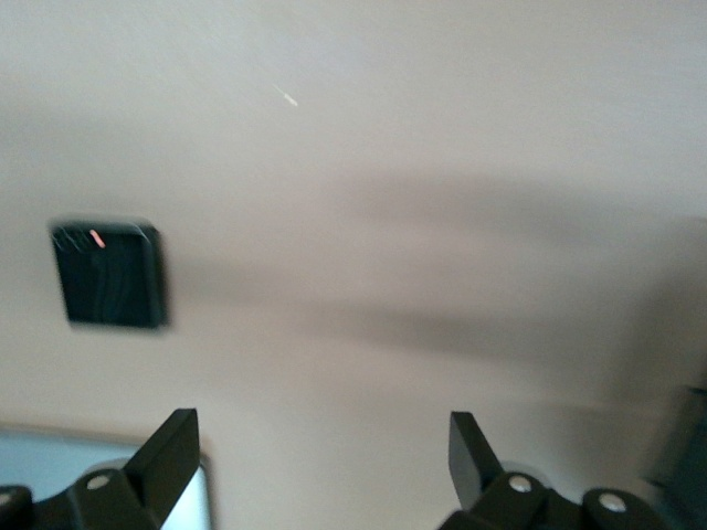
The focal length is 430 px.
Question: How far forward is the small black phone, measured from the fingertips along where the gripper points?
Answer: 15.5 cm

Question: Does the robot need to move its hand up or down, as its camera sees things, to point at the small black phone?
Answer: up

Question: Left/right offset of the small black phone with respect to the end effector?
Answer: left 16.9 cm

